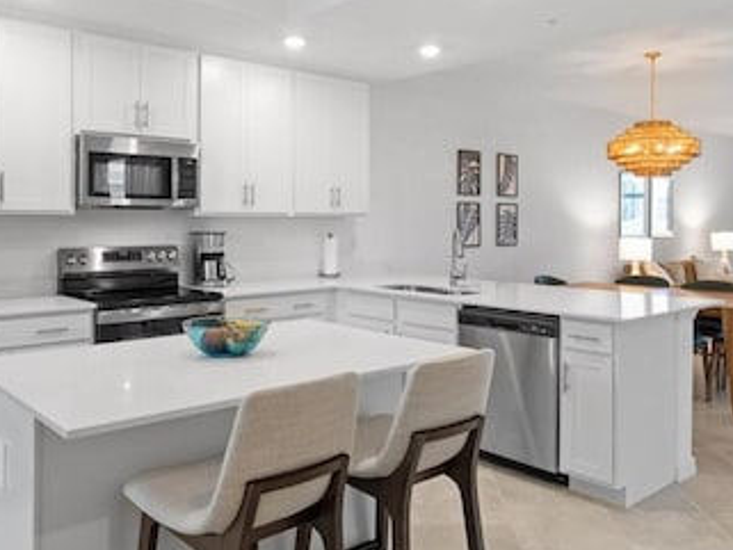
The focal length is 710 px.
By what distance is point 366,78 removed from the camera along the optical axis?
5.20 metres

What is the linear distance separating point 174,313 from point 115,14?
62.5 inches

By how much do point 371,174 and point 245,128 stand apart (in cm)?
135

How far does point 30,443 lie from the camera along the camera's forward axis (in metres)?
1.73

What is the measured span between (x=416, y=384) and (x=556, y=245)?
5.97 m

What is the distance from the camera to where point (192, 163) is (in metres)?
4.12

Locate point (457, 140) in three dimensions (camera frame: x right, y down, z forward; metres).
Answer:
(0.80, -1.21, 6.26)

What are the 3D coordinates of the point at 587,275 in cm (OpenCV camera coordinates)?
(243, -2, 797)

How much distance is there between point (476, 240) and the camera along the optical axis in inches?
255

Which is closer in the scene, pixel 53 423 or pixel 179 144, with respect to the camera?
pixel 53 423

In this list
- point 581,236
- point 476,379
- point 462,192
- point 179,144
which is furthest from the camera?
point 581,236

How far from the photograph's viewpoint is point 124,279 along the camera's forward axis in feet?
13.7

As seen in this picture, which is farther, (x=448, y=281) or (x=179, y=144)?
(x=448, y=281)

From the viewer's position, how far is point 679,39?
5.21 metres

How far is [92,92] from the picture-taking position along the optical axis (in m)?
3.76

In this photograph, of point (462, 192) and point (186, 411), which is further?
point (462, 192)

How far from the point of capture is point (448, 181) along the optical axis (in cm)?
618

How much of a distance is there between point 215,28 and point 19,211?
141cm

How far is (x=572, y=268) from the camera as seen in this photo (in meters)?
7.72

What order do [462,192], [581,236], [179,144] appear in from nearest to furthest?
[179,144] < [462,192] < [581,236]

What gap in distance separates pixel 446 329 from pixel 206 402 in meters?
2.47

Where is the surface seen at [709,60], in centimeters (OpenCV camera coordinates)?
(280, -178, 584)

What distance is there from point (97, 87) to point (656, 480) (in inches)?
140
